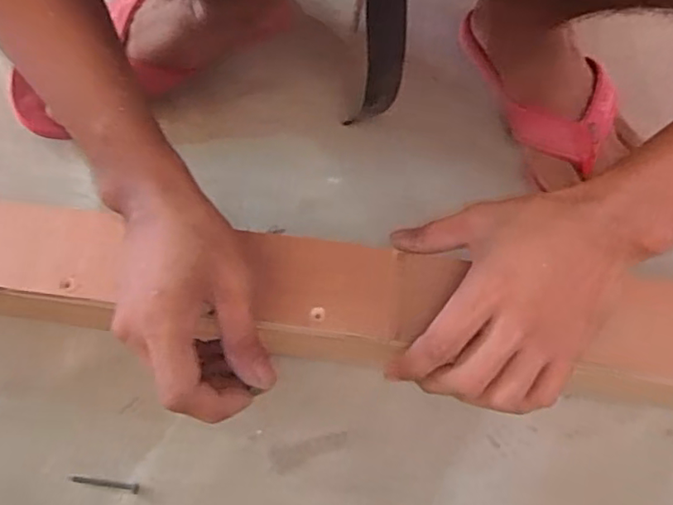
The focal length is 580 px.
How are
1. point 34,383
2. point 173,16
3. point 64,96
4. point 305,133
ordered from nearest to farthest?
point 64,96 < point 34,383 < point 173,16 < point 305,133

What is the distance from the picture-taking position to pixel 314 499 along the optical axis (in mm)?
397

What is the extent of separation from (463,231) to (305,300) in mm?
108

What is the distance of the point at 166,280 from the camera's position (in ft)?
0.973

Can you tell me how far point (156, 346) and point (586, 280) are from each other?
0.238m

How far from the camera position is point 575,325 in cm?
34.1

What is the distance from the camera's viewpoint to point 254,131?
1.683 feet

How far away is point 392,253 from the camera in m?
0.385

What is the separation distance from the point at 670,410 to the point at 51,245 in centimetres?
45.0

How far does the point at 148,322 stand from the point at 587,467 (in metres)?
0.319

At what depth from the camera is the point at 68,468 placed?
0.392 m

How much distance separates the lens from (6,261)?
365 mm

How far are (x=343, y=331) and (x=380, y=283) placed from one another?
0.041 metres

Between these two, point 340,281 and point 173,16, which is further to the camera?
point 173,16

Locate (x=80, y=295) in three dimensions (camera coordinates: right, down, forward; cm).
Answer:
(-16.2, 2.7, 36.1)

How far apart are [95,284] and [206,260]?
9.9 cm

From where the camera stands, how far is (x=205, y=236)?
0.318 m

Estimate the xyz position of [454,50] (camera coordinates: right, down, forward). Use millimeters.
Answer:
(114, -197, 570)

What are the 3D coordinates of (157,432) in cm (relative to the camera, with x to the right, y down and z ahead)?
(-12.7, 12.7, 40.7)

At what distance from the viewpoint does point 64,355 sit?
422 mm

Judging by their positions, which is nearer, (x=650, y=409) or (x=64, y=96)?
(x=64, y=96)

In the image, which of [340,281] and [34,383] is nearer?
[340,281]

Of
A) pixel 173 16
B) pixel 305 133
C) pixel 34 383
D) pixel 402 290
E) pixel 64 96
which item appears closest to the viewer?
pixel 64 96
